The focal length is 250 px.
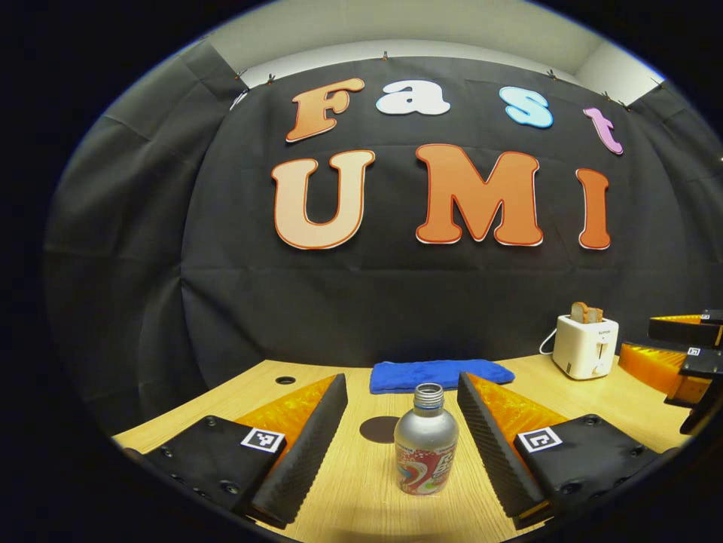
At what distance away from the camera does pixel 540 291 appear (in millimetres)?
545

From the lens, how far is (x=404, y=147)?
0.60m

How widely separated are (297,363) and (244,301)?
0.27 metres

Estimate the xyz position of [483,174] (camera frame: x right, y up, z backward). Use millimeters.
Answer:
(327, 310, -556)

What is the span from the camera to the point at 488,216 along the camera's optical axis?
558 millimetres

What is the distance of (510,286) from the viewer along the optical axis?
562 millimetres

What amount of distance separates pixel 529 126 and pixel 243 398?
3.962 ft

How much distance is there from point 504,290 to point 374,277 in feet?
1.17

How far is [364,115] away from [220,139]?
576mm

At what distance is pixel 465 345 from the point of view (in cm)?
58.5

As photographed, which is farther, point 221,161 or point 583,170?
point 221,161

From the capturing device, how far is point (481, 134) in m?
0.55

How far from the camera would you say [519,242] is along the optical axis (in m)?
0.55

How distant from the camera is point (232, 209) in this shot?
0.68 metres

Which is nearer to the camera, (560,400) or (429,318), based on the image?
(560,400)

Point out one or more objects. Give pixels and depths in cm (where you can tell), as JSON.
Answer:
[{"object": "table", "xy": [617, 399]}, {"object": "upright water bottle", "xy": [425, 450]}, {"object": "blue towel", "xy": [440, 373], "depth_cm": 49.9}]

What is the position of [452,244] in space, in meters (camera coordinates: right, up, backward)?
(0.232, 0.080, -0.586)

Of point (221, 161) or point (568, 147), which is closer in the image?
point (568, 147)
